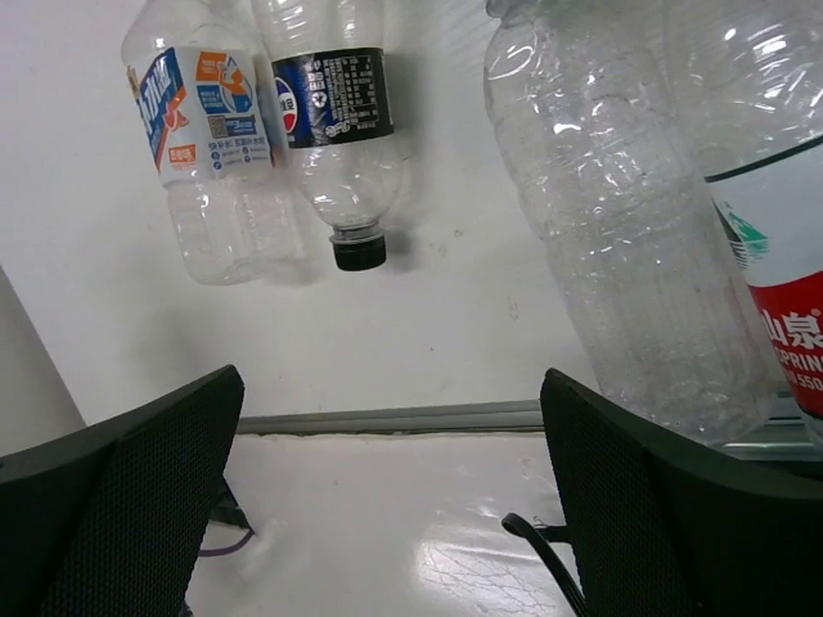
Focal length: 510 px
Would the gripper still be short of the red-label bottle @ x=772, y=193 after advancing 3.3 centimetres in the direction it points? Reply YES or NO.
YES
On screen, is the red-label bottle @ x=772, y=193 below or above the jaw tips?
above
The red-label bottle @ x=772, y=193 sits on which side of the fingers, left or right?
right
